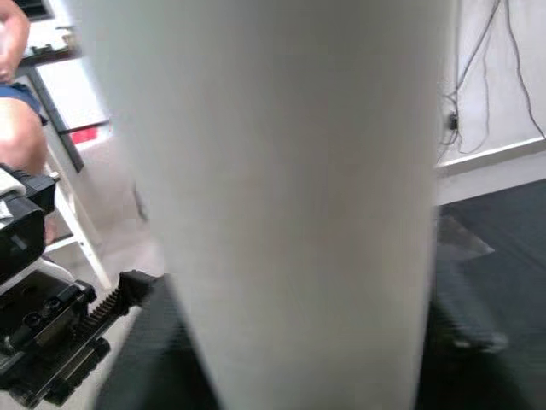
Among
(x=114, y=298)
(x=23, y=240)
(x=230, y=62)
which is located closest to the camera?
(x=230, y=62)

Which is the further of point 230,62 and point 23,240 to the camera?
point 23,240

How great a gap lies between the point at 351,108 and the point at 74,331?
0.219m

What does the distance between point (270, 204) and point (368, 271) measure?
0.019 meters

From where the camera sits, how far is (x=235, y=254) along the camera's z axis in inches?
2.14

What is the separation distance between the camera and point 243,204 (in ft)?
0.163

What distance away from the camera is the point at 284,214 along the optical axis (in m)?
0.050

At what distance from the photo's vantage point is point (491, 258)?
0.259 meters

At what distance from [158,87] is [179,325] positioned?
1.70 inches

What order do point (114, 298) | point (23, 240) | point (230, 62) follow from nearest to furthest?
point (230, 62) → point (23, 240) → point (114, 298)

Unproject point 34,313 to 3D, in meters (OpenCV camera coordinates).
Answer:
(-0.128, 0.059, 0.184)

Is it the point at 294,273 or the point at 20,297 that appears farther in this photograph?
the point at 20,297

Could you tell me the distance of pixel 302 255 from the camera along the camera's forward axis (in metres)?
0.053

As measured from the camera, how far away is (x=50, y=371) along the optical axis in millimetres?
183

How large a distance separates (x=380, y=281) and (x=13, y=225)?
0.555 feet

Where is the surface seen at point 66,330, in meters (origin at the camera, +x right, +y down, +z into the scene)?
(-0.118, 0.072, 0.195)

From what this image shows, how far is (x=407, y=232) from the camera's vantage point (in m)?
0.053

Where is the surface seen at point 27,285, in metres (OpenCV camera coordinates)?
(-0.139, 0.046, 0.194)

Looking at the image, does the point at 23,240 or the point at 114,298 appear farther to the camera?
the point at 114,298

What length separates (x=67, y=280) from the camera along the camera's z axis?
8.05 inches

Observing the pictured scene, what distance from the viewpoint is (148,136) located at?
4.8cm

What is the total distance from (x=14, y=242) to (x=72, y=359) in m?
0.077
